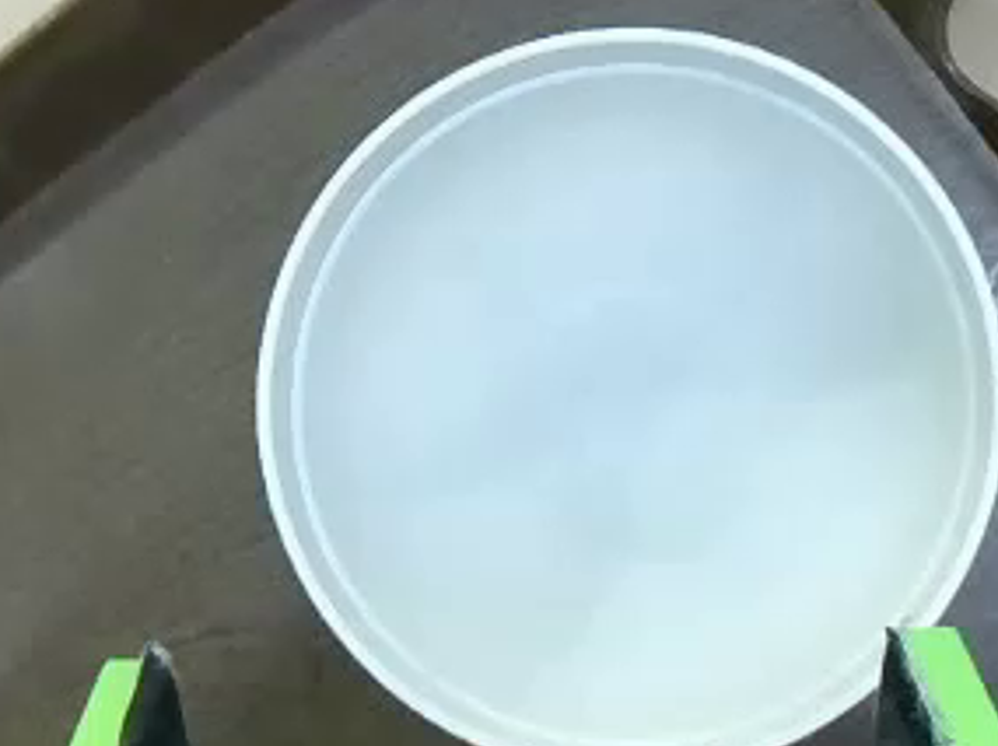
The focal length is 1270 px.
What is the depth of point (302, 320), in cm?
19.3
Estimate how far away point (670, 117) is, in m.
0.204
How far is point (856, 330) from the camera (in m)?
0.210
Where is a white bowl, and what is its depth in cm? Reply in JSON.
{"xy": [635, 358], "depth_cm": 23.0}
